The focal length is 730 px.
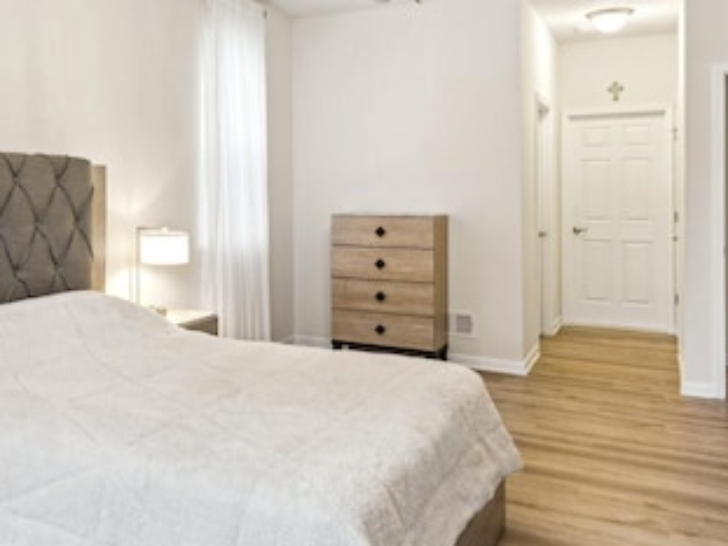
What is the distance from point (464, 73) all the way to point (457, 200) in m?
0.90

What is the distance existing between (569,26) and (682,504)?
4.36 metres

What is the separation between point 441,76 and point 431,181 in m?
0.76

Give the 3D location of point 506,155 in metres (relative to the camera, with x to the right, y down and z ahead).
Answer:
(0.95, -0.82, 5.32)

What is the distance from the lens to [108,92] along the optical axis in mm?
3691

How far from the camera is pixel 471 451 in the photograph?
2.38m

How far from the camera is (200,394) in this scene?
2222mm

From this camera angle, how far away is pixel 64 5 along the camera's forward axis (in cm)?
337

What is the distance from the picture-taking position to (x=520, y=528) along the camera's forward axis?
295cm

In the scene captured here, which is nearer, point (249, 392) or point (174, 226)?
point (249, 392)

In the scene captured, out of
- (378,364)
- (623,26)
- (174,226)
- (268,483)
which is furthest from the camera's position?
(623,26)

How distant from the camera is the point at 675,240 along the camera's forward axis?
702 cm

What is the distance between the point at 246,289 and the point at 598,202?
3.83m

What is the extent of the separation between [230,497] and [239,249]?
3363mm

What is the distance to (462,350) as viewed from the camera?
559 cm

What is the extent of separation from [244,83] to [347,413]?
11.0 ft

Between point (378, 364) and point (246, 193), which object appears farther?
point (246, 193)

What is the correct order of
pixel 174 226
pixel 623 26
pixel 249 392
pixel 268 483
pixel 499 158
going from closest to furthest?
pixel 268 483, pixel 249 392, pixel 174 226, pixel 499 158, pixel 623 26

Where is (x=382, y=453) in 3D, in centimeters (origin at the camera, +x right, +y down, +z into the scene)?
(3, 44, 187)

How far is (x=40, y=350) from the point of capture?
2481mm

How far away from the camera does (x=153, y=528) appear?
5.37ft

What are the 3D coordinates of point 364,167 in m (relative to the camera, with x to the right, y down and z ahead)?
(-0.03, -0.81, 5.68)

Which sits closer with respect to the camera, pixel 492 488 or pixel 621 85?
pixel 492 488
